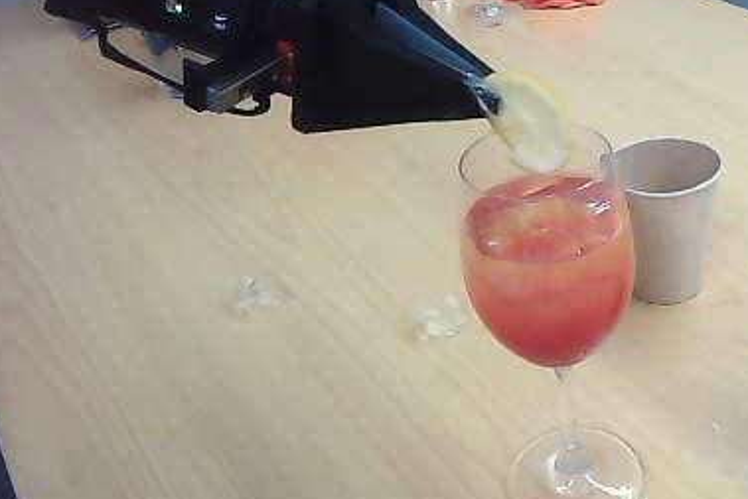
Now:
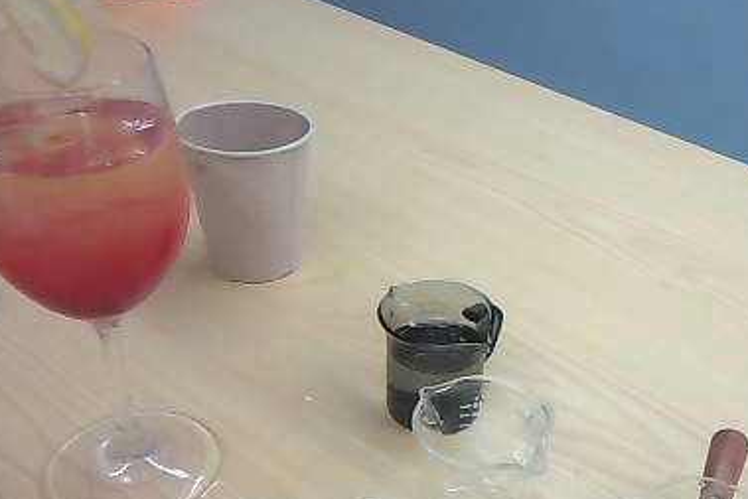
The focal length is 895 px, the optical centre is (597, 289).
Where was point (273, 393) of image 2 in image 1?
[685, 418]
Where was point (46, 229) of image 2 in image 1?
[529, 305]
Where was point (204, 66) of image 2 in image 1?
[615, 79]
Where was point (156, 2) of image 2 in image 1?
[572, 16]
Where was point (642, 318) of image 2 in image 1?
out of view
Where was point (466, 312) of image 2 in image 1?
out of view
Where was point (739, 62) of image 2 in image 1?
out of view
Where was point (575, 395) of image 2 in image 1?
out of view
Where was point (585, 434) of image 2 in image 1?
out of view
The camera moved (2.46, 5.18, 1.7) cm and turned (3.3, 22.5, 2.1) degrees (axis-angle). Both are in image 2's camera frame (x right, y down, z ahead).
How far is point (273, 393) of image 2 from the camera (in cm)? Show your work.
Same point in image 1: (685, 418)
Lens distortion: small
With the camera's turn undone = (685, 418) rotated by (-3.3, -22.5, -2.1) degrees = (330, 481)
Parallax in y = 481 - 393 = 88 px
Pixels from centre = 481 - 289 = 192 px
Depth = (focal length * move down - pixels from centre * move ahead) / parallax = (895 * 5.18 - 192 * 1.7) / 88 = (4636.1 - 326.4) / 88 = 4309.7 / 88 = 49.0 cm
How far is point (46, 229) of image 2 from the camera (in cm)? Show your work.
Same point in image 1: (529, 305)
Lens distortion: small
With the camera's turn undone = (529, 305) rotated by (-3.3, -22.5, -2.1) degrees = (145, 372)
Parallax in y = 372 - 229 = 143 px
Pixels from centre = 372 - 289 = 83 px
Depth = (focal length * move down - pixels from centre * move ahead) / parallax = (895 * 5.18 - 83 * 1.7) / 143 = (4636.1 - 141.1) / 143 = 4495 / 143 = 31.4 cm
